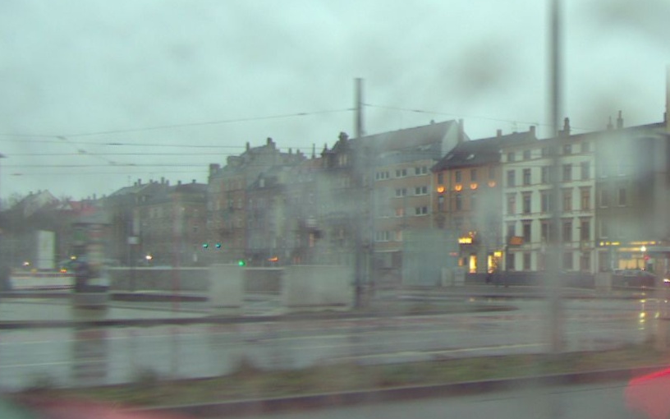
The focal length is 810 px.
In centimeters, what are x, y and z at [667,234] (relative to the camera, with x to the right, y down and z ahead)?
(516, 37, 1211)

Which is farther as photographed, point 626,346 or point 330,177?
point 330,177

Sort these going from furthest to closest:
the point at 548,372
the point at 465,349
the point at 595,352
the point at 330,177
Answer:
the point at 330,177 → the point at 465,349 → the point at 595,352 → the point at 548,372

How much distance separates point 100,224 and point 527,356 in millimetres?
17394

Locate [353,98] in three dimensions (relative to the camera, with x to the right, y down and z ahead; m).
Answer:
(0.66, -3.45, 26.37)

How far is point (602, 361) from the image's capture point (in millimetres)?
9639

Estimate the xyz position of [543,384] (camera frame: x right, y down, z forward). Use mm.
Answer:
(2344, 1877, 8777)

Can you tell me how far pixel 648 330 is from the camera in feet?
45.1

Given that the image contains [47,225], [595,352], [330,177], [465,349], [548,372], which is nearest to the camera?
[548,372]

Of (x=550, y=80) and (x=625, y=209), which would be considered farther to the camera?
(x=625, y=209)

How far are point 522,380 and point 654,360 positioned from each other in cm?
219

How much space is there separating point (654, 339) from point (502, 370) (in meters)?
4.02

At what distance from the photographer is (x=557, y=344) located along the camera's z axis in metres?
10.8

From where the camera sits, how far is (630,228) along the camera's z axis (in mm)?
12595

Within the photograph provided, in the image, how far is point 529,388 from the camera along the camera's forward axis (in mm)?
8599

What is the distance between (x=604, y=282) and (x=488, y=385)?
148ft

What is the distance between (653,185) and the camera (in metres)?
12.2

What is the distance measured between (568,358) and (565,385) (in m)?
2.09

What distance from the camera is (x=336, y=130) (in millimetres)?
36063

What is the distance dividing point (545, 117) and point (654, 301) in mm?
3390

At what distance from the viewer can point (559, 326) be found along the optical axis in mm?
10837

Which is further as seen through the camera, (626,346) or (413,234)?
(413,234)

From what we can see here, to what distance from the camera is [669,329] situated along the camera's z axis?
13581 millimetres
